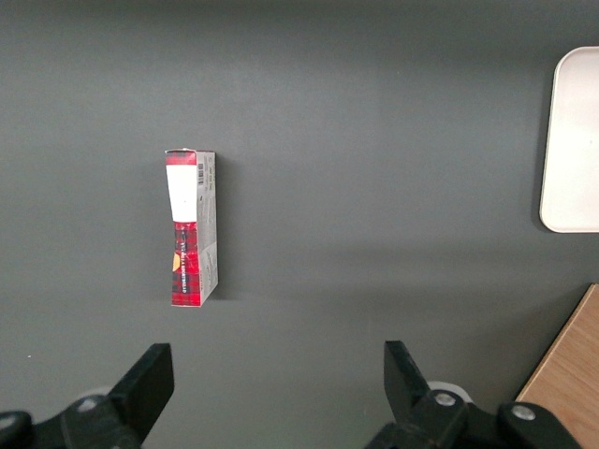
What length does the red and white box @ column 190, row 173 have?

20.0 centimeters

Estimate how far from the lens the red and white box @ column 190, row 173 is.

43.5 centimeters

